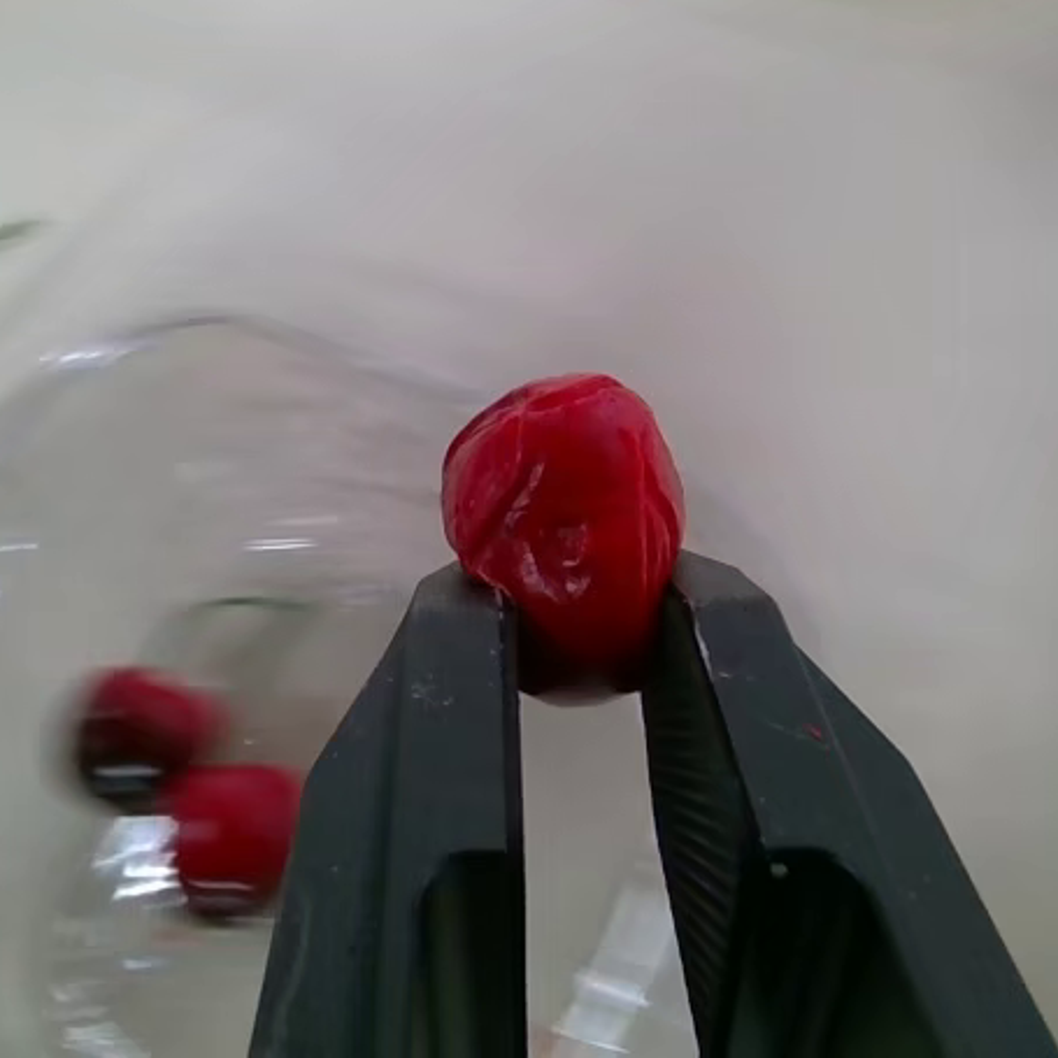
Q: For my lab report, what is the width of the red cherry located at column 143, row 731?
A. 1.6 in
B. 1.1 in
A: B
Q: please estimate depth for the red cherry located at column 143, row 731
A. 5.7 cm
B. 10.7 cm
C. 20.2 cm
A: C
